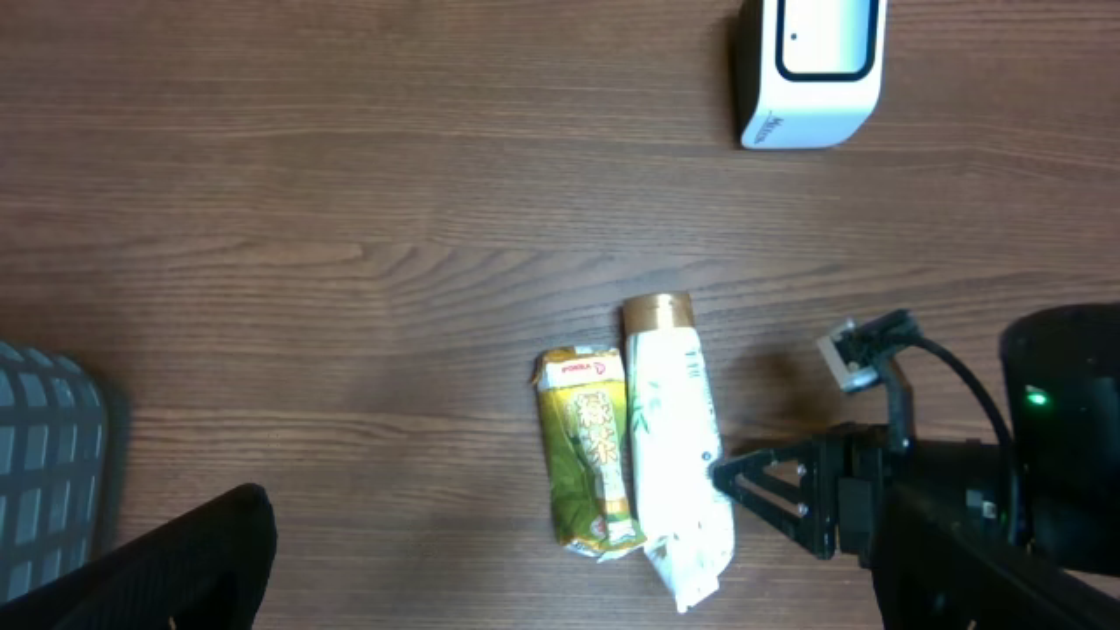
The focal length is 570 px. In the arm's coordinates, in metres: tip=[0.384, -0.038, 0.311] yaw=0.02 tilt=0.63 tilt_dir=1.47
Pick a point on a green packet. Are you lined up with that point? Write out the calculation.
Green packet: pixel (581, 377)
Spot straight below the gripper: (521, 437)
Error right in the picture ≈ 0.039 m
Error up in the picture ≈ 0.041 m
Picture right, in the arm's axes = (cos(yaw), sin(yaw)) = (cos(0.02), sin(0.02)) = (1.000, 0.020)
Picture up, in the arm's axes = (-sin(yaw), cos(yaw)) = (-0.020, 1.000)
Move = error right · picture right + error up · picture up = 0.039 · (1.000, 0.020) + 0.041 · (-0.020, 1.000) = (0.038, 0.042) m
Goal = tip + move = (0.384, -0.038) + (0.038, 0.042) = (0.422, 0.004) m
Length of the move = √(0.038² + 0.042²) = 0.057 m
Lined up (within 0.02 m)? 0.057 ≥ 0.02, so no
